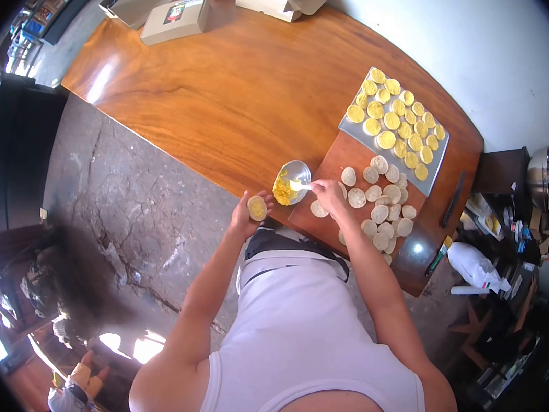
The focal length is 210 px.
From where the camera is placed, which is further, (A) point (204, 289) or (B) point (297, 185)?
(B) point (297, 185)

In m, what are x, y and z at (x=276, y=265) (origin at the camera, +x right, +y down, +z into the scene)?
(0.004, 0.138, 0.478)

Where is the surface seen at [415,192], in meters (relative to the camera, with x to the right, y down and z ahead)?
(0.530, -0.052, 0.666)

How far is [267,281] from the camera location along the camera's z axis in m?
0.407

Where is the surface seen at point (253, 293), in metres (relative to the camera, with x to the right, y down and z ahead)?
(-0.043, 0.176, 0.397)

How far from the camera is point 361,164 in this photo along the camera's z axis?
638 mm

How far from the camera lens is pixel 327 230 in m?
0.639

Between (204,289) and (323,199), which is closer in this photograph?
(204,289)

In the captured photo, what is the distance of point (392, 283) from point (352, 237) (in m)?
0.143

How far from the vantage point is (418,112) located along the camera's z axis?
0.639 metres

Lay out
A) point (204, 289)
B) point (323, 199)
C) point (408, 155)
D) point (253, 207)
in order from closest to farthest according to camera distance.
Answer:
point (204, 289), point (323, 199), point (253, 207), point (408, 155)

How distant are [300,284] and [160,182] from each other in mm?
1422

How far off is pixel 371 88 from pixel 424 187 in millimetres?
425

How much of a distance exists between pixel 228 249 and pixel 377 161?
0.531 metres

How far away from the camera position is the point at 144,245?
1.480m

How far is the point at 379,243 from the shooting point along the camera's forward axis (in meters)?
0.643

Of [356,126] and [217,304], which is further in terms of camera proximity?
[356,126]

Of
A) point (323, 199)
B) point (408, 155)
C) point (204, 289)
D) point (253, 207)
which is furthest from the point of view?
point (408, 155)

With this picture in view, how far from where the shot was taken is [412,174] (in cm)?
66.6

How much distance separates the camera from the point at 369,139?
66.3 cm

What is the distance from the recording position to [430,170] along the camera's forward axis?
0.661 m

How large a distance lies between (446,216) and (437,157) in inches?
9.85

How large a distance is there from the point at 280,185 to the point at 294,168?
0.239 ft
